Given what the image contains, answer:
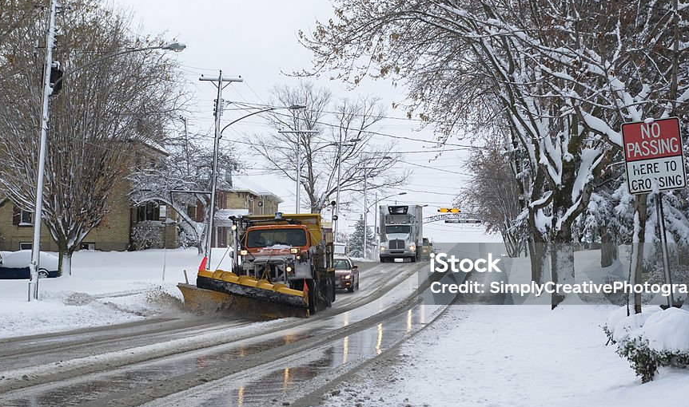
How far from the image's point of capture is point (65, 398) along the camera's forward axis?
798 centimetres

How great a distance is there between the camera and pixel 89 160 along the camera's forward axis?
29528 millimetres

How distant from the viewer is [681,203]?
22643 millimetres

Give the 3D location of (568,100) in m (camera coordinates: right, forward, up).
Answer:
(4.48, 14.54, 2.07)

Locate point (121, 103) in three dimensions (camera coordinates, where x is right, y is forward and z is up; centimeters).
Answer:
(-900, 2926, 406)

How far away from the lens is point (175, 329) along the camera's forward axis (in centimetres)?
1619

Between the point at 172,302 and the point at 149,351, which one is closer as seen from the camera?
the point at 149,351

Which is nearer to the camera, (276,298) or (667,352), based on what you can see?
(667,352)

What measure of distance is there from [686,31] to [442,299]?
1473cm

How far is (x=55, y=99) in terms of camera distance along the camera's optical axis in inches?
1111

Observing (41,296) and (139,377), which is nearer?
(139,377)

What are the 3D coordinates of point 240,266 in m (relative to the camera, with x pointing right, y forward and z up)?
(-3.05, 21.27, -1.86)

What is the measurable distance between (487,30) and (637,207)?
6.13 m

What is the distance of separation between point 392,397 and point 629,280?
23.9 ft

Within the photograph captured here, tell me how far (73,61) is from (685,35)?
22.3 m

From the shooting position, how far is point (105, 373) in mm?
9731

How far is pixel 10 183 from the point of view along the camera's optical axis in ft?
97.2

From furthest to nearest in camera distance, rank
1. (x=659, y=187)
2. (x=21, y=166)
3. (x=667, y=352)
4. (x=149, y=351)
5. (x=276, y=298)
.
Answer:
(x=21, y=166), (x=276, y=298), (x=149, y=351), (x=659, y=187), (x=667, y=352)

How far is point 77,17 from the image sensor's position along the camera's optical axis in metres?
30.1

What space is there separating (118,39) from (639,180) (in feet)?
83.8

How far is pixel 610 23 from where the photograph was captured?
1652 centimetres

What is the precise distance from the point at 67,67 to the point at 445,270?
24.1 m

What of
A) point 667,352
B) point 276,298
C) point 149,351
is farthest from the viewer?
point 276,298
